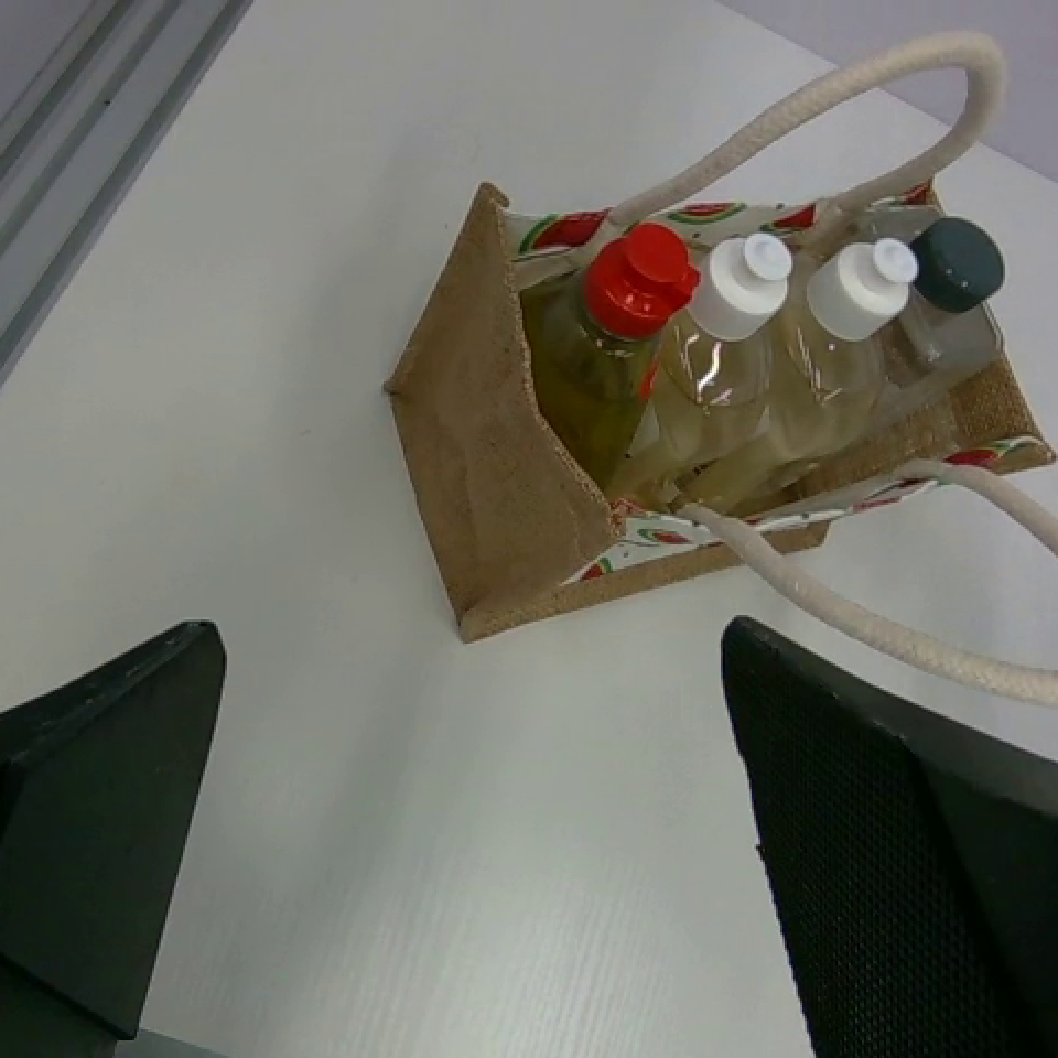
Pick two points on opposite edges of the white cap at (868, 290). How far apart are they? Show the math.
Real span ≈ 2.9 cm
Opposite edges: (839, 255), (890, 318)
Span in pixels = √((890 − 839)² + (318 − 255)²) = 81 px
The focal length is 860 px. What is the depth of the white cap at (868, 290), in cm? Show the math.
Distance = focal length × real span ÷ span in pixels = 860 × 2.9 ÷ 81 = 30.8 cm
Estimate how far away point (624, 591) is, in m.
0.441
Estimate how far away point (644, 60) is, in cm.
57.3
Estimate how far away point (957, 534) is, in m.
0.512
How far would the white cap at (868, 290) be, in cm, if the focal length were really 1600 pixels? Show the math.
Distance = focal length × real span ÷ span in pixels = 1600 × 2.9 ÷ 81 = 57.3 cm
